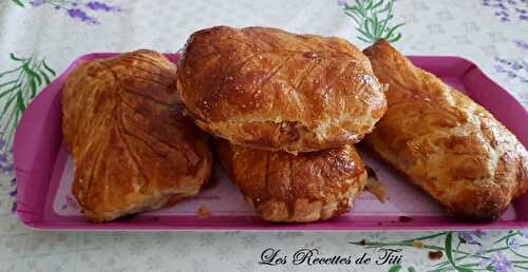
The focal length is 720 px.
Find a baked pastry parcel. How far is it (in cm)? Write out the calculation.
Position in the image: (279, 88)
Edges: (180, 73), (384, 104)
Span in pixels = sqrt((384 - 180)^2 + (104 - 73)^2) = 206 px
Physical span ≈ 13.5 cm
Depth = focal length * physical span / span in pixels = 720 * 13.5 / 206 = 47.2 cm
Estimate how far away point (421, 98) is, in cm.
52.8
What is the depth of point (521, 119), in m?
0.566
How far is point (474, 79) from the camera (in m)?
0.607
